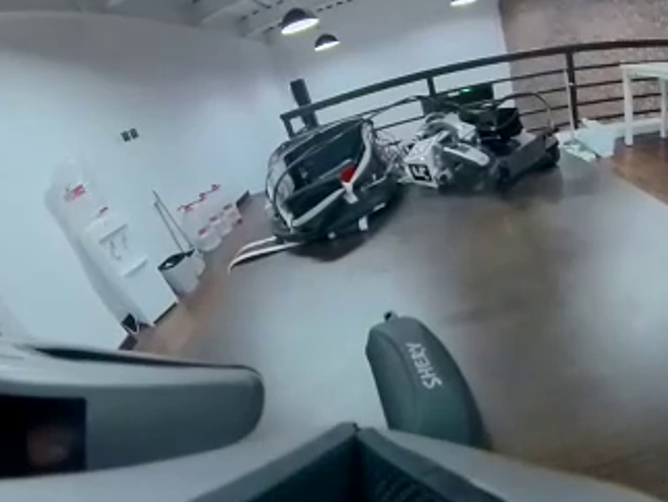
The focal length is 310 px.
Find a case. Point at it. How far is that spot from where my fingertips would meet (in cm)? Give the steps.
Where the fingertips would meet: pixel (337, 411), depth: about 10.7 cm
Case: pixel (422, 378), depth: about 22.1 cm
Ahead = object depth - fingertip depth = 22.1 - 10.7 = 11.4 cm
Right of the fingertips: about 5.5 cm
Down from the fingertips: about 3.2 cm
Straight-line distance = sqrt(ahead^2 + right^2 + down^2) = sqrt(11.4^2 + 5.5^2 + 3.2^2) = 13.1 cm
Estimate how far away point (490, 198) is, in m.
0.545
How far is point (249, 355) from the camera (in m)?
0.384
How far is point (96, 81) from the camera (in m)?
2.000
